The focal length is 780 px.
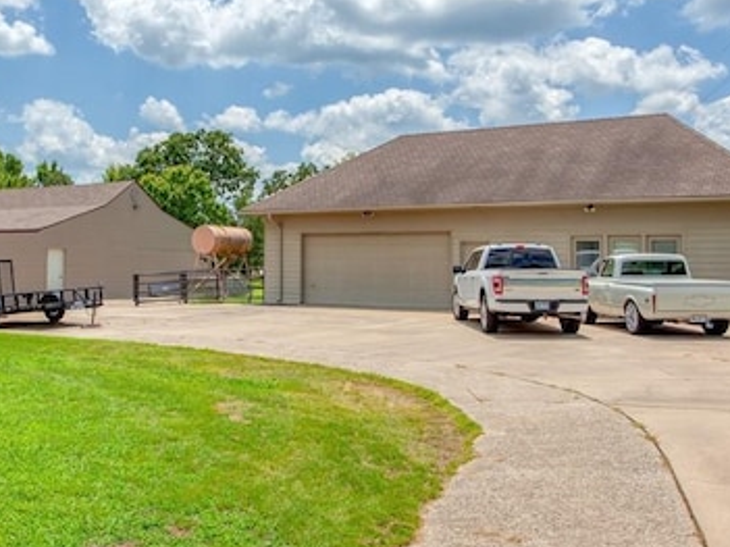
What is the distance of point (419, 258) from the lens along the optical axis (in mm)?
24487

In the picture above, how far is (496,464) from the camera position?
6.42m

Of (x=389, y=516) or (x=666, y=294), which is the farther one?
(x=666, y=294)

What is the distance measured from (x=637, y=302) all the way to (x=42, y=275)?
2241 cm

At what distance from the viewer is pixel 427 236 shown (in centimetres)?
2436

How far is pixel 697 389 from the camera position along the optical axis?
9.83 metres

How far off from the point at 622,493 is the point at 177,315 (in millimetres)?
17373

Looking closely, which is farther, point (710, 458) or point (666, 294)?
point (666, 294)

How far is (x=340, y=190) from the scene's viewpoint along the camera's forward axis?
85.8 ft

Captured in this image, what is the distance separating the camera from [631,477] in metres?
6.02

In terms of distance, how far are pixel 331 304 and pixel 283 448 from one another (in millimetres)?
19200

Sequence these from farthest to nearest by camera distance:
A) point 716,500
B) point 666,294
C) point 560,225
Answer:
point 560,225, point 666,294, point 716,500

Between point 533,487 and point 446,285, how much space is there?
730 inches

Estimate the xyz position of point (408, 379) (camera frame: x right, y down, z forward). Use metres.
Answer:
(0.55, 1.39, 10.51)

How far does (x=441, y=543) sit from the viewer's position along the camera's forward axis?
4654 mm

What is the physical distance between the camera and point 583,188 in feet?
73.7

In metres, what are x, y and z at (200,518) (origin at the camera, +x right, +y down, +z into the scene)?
(-0.96, 1.43, 4.55)

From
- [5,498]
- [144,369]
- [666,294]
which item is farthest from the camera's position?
[666,294]

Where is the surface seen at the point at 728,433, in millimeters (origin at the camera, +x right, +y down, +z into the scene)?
(3224, 1422, 7488)

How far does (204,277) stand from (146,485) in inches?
1117

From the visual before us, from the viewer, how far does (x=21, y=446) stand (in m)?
5.63

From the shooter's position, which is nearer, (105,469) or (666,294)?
(105,469)

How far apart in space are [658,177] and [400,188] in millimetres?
7444
